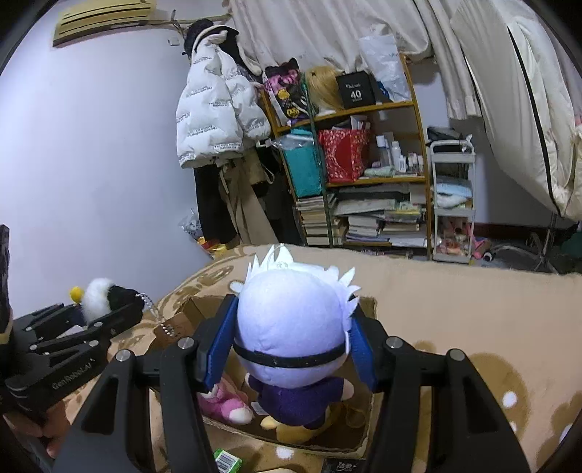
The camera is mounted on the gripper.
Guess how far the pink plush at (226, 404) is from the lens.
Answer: about 16.6 centimetres
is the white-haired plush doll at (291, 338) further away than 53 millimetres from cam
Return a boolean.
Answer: true
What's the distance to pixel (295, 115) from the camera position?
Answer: about 95.0 centimetres
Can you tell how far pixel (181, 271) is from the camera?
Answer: about 127.6 centimetres
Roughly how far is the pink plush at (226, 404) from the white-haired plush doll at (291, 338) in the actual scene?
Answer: about 15.0 centimetres
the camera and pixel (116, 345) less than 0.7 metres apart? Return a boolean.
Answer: true
